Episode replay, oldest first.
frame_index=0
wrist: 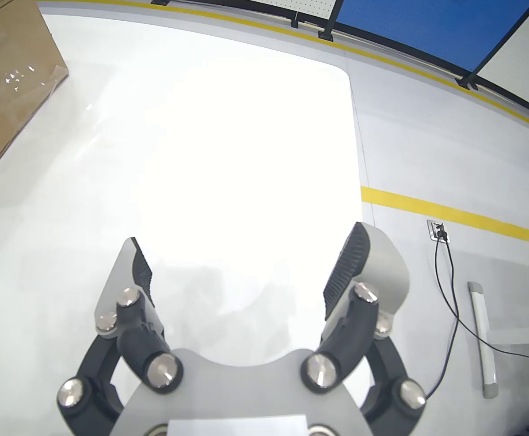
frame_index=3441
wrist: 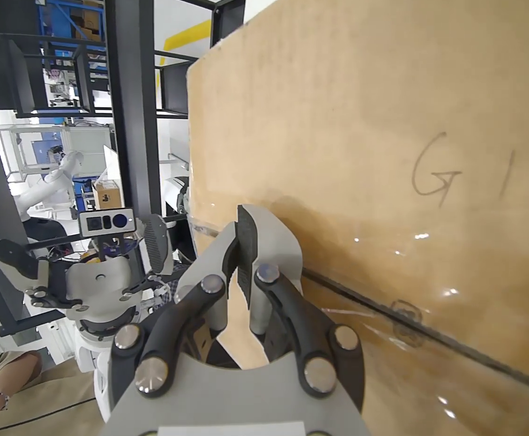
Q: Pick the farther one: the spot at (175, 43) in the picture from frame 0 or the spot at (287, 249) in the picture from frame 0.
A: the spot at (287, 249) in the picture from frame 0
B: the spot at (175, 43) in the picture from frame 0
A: B: the spot at (175, 43) in the picture from frame 0
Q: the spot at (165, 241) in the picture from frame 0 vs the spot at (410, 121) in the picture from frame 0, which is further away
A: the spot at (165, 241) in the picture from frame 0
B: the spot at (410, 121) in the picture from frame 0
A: B: the spot at (410, 121) in the picture from frame 0
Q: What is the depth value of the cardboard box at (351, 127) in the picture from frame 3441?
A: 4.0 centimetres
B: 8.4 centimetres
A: B: 8.4 centimetres
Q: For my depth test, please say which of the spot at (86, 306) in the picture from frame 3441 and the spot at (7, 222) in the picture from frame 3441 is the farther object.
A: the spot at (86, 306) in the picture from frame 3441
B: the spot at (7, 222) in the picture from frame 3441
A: B: the spot at (7, 222) in the picture from frame 3441
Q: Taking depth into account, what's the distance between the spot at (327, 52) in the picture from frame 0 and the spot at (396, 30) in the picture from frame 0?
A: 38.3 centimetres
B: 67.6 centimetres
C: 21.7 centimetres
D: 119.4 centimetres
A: B: 67.6 centimetres
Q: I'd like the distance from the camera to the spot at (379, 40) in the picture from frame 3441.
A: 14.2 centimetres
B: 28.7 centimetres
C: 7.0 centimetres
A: C: 7.0 centimetres
